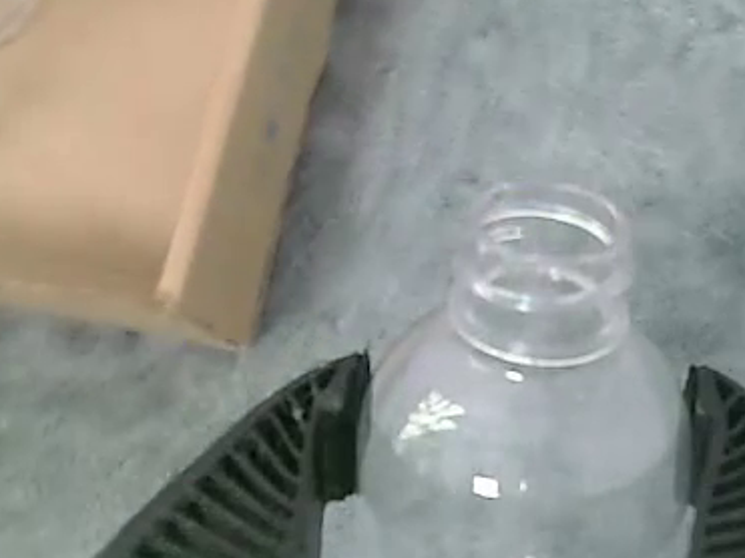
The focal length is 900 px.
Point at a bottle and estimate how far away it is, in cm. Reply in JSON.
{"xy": [527, 452], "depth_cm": 12.0}
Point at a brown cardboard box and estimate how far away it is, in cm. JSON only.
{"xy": [131, 137], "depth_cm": 24.4}
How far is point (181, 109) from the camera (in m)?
0.246
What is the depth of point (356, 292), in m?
0.233
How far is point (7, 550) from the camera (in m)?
0.216
